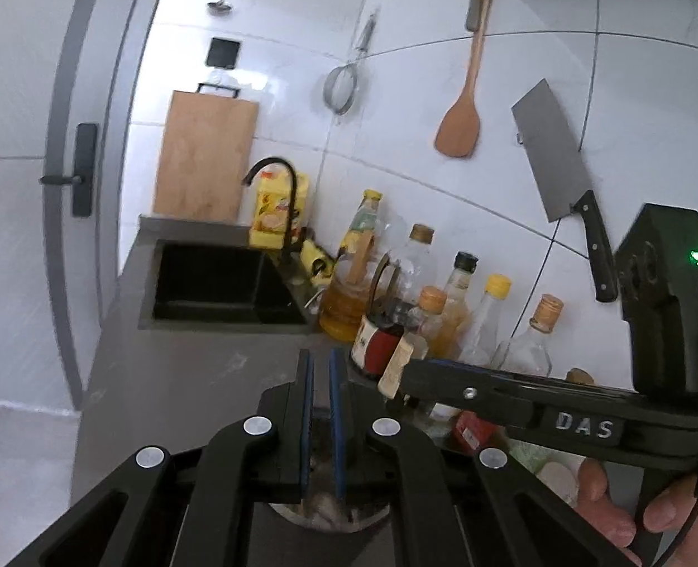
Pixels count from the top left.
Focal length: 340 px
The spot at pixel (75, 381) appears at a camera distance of thirty-nine inches.
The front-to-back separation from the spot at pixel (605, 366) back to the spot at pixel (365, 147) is nineteen inches.
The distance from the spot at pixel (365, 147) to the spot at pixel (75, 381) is fifty-three inches.
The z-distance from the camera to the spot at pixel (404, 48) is twenty-six inches.
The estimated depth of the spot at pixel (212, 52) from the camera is twenty-nine inches.
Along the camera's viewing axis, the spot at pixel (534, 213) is sixteen inches out.
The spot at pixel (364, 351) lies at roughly twenty-two inches from the camera.
